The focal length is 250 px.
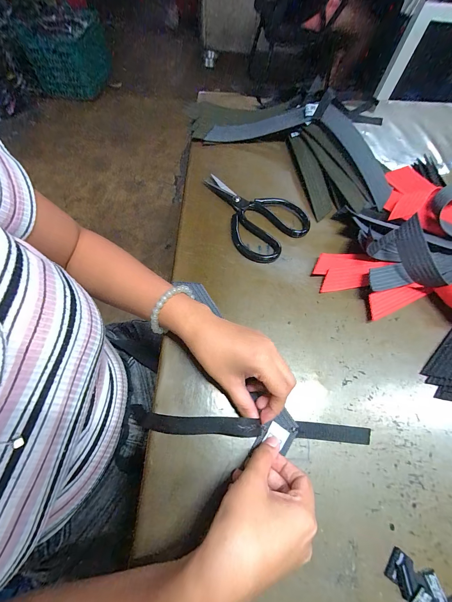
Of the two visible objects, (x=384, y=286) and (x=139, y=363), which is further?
(x=139, y=363)

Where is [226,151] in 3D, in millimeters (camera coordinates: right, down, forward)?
(2, -280, 467)

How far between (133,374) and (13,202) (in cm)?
27.9

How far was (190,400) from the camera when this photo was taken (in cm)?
27.9

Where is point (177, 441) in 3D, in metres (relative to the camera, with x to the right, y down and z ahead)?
(-0.050, 0.146, 0.260)

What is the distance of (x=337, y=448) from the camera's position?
0.861ft

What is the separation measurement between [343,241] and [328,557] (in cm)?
36.9

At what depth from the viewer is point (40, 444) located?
0.17 metres

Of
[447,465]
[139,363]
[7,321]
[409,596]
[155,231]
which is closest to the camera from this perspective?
[7,321]

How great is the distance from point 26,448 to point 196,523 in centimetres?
16.3

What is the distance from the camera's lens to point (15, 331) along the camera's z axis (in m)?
0.16

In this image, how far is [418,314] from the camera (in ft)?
1.09

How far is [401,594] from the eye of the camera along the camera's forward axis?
0.22 metres

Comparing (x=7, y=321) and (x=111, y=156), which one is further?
(x=111, y=156)

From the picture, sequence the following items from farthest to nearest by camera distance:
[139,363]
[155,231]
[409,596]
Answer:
[155,231] > [139,363] > [409,596]

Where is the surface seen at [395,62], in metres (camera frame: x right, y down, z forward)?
(0.590, -0.831, 0.872)

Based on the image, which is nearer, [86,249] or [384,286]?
[86,249]

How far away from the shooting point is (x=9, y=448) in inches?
6.19

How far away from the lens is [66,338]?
0.628ft

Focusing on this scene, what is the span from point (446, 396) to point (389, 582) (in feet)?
0.62

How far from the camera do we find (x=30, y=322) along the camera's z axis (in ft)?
0.56

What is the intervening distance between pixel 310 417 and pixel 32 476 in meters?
0.25

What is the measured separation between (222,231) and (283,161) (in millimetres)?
204
